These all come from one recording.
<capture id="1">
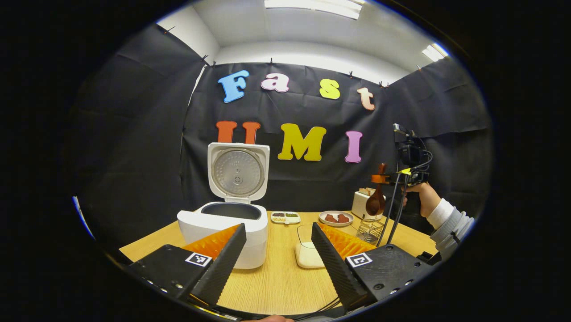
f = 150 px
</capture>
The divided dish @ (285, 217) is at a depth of 69 cm.
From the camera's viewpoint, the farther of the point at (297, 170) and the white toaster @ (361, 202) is the point at (297, 170).
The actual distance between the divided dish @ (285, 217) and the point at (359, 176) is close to 70 cm.
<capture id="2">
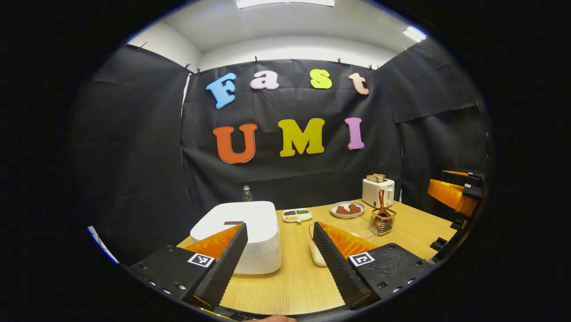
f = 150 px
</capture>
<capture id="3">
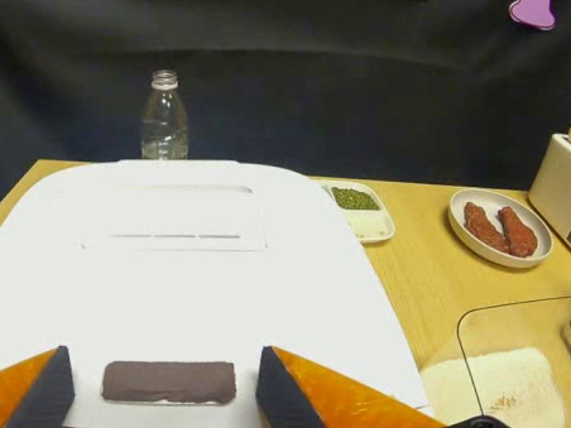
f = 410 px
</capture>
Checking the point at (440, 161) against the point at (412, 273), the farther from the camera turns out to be the point at (440, 161).
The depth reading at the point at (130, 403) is 14 cm.
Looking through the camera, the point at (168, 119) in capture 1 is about 65 cm away.
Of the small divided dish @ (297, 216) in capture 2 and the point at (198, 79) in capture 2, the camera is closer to the small divided dish @ (297, 216) in capture 2.
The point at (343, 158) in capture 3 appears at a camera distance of 85 cm.
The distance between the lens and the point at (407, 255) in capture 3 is 52 cm.
